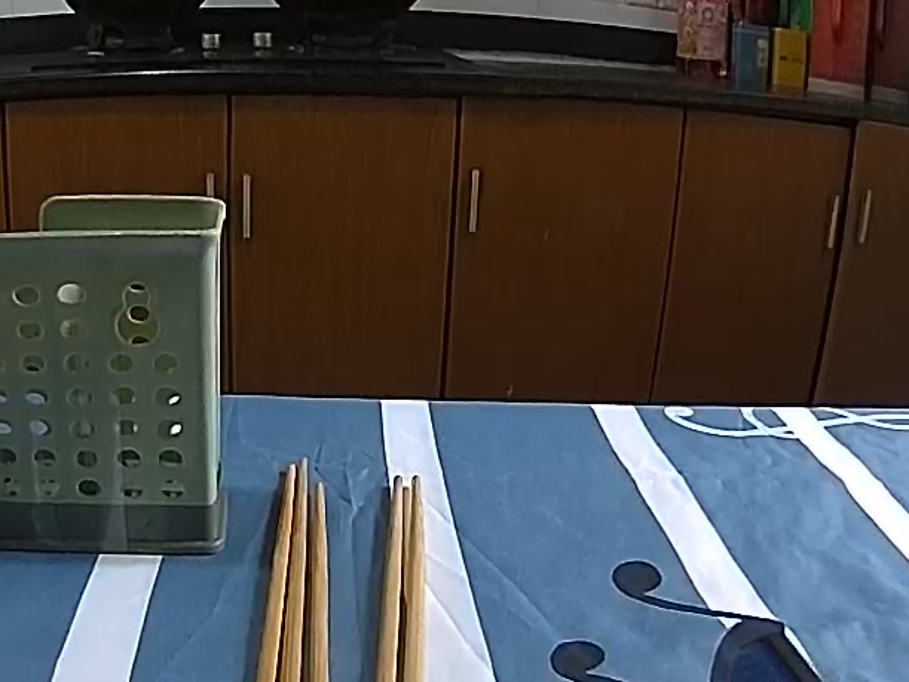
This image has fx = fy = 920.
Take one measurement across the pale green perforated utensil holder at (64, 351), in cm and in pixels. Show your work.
Actual span ≈ 15.7 cm
Edges: (58, 198), (58, 549)
Span in the image = 549 - 198 = 351 px
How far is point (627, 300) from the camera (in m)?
1.65
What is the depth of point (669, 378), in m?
1.72
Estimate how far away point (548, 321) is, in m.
1.66
